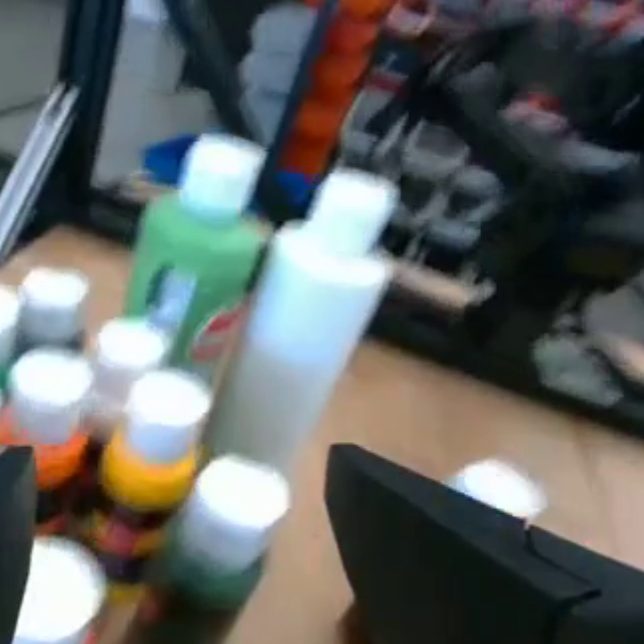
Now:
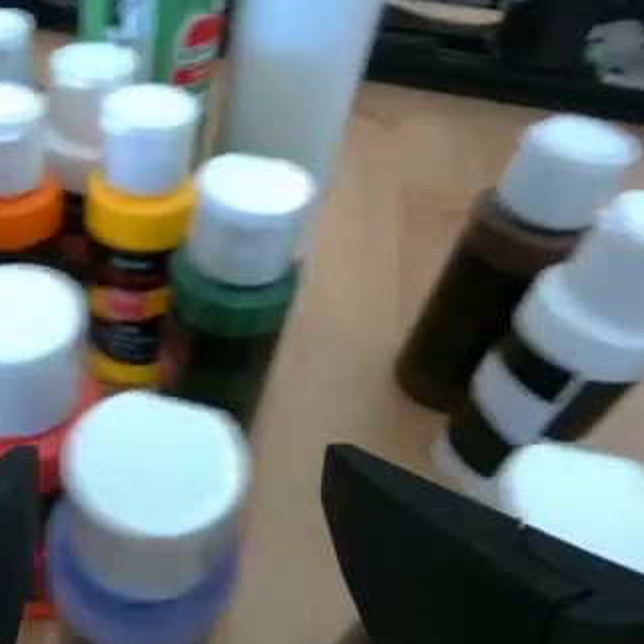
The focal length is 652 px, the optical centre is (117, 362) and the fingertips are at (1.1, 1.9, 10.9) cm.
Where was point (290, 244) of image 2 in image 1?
[260, 546]
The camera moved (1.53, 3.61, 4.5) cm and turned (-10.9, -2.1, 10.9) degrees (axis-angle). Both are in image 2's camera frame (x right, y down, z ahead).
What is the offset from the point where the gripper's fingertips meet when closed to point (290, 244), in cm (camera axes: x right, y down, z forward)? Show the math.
Same point in image 1: (260, 546)
Lens distortion: small
With the camera's turn undone = (260, 546) rotated by (10.9, 2.1, -10.9) degrees = (300, 388)
Shift in y = 388 - 244 = 144 px
Pixels from centre = 388 - 362 = 26 px
Depth = (focal length * move down - pixels from centre * move ahead) / shift = (652 * 3.61 - 26 * 4.5) / 144 = (2353.72 - 117) / 144 = 2236.72 / 144 = 15.5 cm
Right of the camera = (x - centre x) * depth / focal length = (290 - 117) * 15.5 / 652 = 4.1 cm
Down from the camera = (y - centre y) * depth / focal length = (244 - 362) * 15.5 / 652 = -2.8 cm
From the fingertips = (right, down, depth) - fingertips = (4.1, -2.8, 15.5) - (1.1, 1.9, 10.9) = (3.0, -4.7, 4.6) cm
Between the fingers? no
